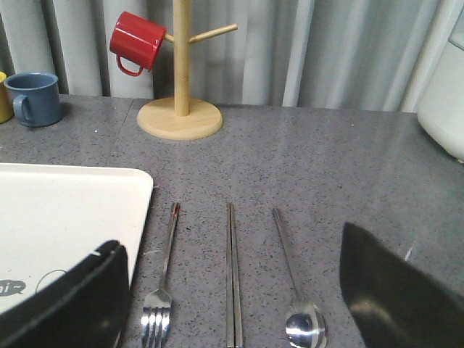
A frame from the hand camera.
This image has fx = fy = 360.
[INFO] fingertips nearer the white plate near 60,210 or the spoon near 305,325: The spoon
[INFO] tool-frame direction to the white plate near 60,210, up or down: Down
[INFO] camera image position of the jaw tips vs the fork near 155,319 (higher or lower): Higher
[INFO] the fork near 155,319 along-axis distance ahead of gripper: 0.145 meters
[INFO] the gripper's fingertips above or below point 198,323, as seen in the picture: Above
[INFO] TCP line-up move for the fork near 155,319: Left 0.068 meters, then down 0.161 meters
